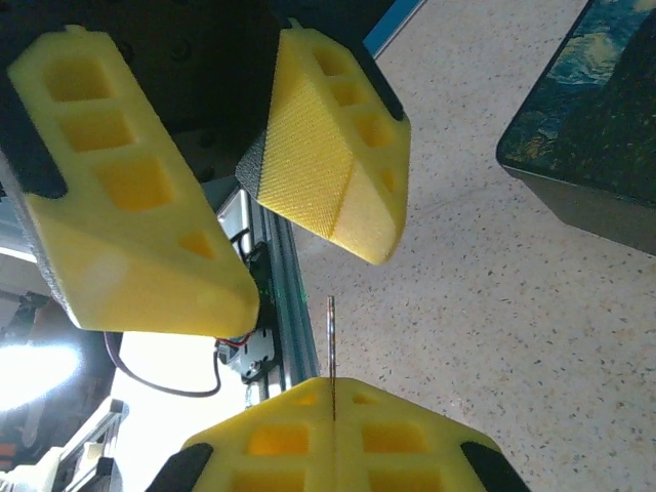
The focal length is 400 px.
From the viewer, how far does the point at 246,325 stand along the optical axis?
7.4 centimetres

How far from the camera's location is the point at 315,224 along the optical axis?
0.389 ft

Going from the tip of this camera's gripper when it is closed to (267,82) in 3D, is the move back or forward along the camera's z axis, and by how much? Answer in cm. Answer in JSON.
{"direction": "forward", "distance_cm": 2.1}

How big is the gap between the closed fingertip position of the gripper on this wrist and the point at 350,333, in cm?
29.9

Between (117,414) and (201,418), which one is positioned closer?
(201,418)

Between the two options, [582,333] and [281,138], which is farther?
[582,333]

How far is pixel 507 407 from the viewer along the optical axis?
254 mm

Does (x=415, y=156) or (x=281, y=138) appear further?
(x=415, y=156)

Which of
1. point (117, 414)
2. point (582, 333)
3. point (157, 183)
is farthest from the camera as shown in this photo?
point (117, 414)

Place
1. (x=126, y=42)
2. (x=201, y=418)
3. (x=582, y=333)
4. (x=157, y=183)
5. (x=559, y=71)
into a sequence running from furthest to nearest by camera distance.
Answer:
1. (x=201, y=418)
2. (x=582, y=333)
3. (x=559, y=71)
4. (x=126, y=42)
5. (x=157, y=183)

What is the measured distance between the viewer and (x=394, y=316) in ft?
1.17

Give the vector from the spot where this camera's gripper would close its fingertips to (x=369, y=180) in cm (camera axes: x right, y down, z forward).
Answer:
(0.8, -5.1, 0.2)

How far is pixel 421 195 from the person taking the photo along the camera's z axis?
38.7cm

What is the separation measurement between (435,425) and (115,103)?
0.08 meters

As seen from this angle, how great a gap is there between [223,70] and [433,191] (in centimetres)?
28.5

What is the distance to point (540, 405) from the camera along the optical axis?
0.790 feet

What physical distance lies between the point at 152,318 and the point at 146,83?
0.237ft

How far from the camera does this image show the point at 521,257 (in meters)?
0.29

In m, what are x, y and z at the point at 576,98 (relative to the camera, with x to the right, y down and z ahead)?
(0.126, -0.077, 0.203)

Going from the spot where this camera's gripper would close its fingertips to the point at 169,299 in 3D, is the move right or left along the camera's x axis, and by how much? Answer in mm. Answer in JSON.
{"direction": "left", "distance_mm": 29}

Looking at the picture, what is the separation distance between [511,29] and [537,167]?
250mm

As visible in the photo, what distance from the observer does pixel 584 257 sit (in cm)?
25.4

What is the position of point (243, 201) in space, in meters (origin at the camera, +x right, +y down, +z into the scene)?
(-0.155, -0.088, 0.725)

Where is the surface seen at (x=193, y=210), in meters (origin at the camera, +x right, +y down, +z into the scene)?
(-0.024, -0.007, 0.071)

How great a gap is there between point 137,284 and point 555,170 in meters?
0.20

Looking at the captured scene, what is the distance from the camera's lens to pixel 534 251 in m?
0.28
